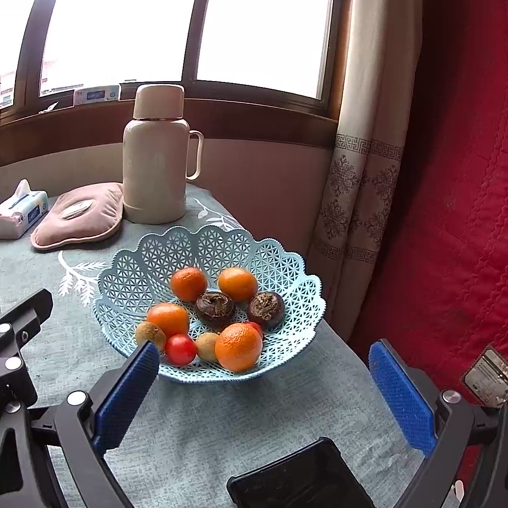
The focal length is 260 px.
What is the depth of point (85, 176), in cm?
54.6
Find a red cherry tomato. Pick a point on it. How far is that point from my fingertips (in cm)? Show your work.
Where the fingertips would meet: pixel (263, 342), depth: about 12.9 cm
Red cherry tomato: pixel (180, 348), depth: about 20.2 cm
Ahead = object depth - fingertip depth = 20.2 - 12.9 = 7.3 cm
Right of the fingertips: about -6.8 cm
Down from the fingertips: about 2.8 cm
Straight-line distance = sqrt(ahead^2 + right^2 + down^2) = sqrt(7.3^2 + (-6.8)^2 + 2.8^2) = 10.4 cm
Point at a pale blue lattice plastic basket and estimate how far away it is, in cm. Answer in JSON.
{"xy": [135, 283], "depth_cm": 26.2}
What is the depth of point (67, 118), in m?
0.439
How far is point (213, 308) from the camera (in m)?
0.252
